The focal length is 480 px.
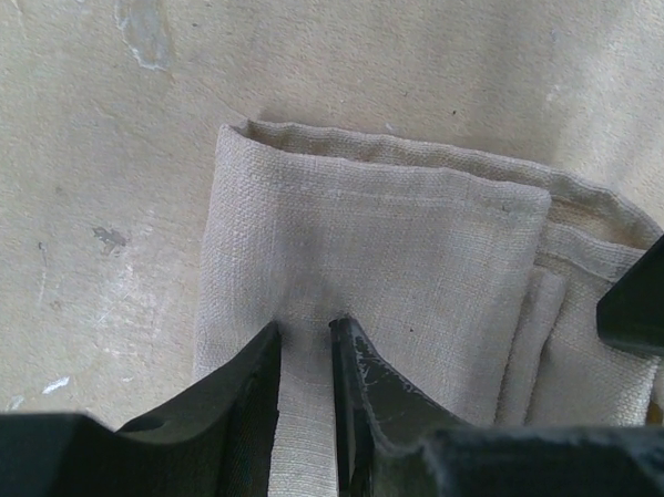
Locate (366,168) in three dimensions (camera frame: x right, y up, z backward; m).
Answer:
(0.010, 0.023, -0.138)

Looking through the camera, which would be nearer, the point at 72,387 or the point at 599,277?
the point at 599,277

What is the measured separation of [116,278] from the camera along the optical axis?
0.15 m

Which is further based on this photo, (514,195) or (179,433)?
(514,195)

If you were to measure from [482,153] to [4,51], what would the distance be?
14.1 cm

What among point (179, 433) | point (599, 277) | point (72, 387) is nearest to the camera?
point (179, 433)

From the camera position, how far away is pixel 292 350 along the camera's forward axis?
14.9 cm

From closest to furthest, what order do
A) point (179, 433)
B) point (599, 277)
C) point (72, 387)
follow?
point (179, 433)
point (599, 277)
point (72, 387)

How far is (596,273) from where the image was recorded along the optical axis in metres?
0.13

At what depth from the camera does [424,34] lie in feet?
0.46

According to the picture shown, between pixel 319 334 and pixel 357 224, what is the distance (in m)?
0.04

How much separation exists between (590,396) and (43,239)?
160mm

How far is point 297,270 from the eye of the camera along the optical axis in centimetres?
14.3

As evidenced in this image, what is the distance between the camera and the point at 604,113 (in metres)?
0.15

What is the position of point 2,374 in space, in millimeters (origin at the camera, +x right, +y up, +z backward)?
(-106, -41, -152)

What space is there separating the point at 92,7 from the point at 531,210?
0.454ft

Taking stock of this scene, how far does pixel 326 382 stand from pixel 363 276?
1.44 inches

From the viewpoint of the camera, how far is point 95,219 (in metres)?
0.14

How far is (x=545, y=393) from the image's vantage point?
13.6 cm

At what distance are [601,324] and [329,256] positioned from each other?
74 mm

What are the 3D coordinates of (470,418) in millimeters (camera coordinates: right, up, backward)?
(45, -55, -152)

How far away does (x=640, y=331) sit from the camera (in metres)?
0.10
